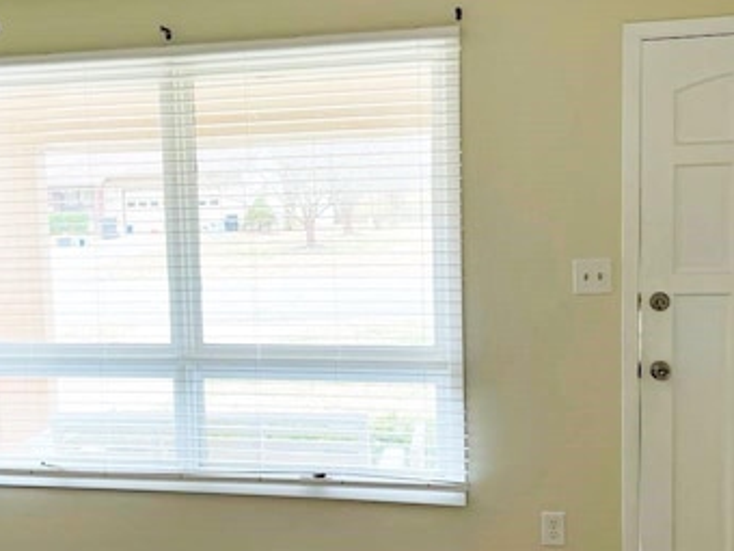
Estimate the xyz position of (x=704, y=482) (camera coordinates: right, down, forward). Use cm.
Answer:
(109, 68, 314)

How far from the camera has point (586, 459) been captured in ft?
10.5

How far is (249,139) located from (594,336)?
1349mm

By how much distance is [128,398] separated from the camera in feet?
11.0

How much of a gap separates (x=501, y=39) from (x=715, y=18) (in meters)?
0.64

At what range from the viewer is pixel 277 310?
324 cm

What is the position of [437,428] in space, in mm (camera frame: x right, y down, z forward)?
(237, 533, 3221)

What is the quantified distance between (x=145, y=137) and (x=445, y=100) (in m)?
1.07

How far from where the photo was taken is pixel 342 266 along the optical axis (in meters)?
3.19

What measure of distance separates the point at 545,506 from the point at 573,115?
4.34 ft

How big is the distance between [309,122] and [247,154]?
0.82 feet

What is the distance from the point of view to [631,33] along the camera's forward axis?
9.93ft

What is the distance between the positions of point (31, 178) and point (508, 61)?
69.1 inches

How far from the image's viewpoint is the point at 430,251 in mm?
3158

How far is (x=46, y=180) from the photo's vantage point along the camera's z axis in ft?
10.7

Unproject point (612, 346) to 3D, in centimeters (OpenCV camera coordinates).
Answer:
(80, 24, 314)

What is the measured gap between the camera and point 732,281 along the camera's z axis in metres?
3.05

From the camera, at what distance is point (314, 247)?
3.19m
